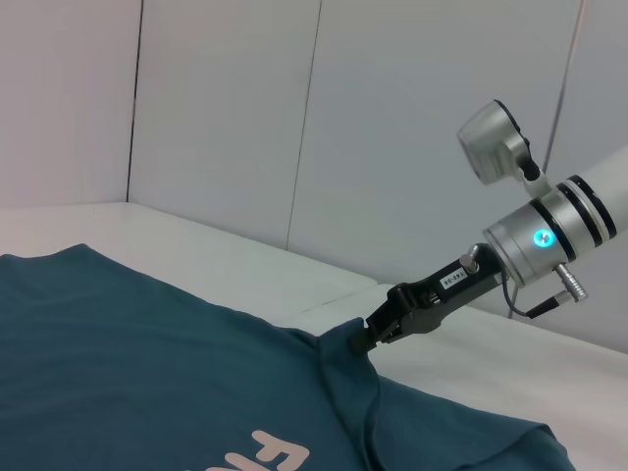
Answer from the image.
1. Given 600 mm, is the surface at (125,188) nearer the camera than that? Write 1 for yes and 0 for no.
0
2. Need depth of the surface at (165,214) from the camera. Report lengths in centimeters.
Approximately 117.2 cm.
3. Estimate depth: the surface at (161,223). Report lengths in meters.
Approximately 1.094 m.
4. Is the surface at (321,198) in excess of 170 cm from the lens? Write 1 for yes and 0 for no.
0
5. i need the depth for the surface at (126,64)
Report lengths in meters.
Approximately 1.147 m.
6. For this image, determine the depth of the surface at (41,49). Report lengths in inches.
Approximately 39.5 in.
